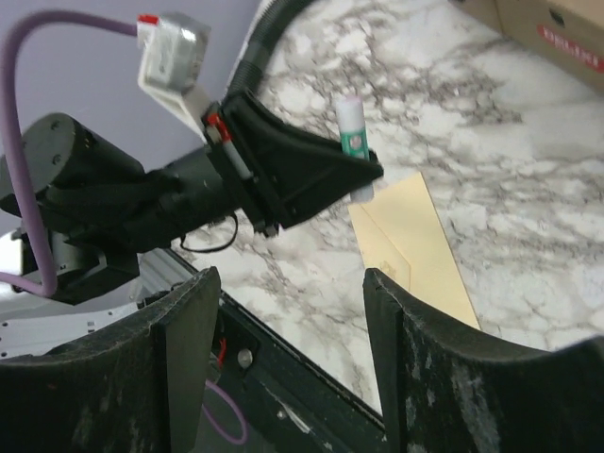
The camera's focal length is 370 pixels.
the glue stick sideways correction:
Right by 0.039 meters.
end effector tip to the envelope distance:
0.343 meters.
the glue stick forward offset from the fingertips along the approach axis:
0.154 meters.
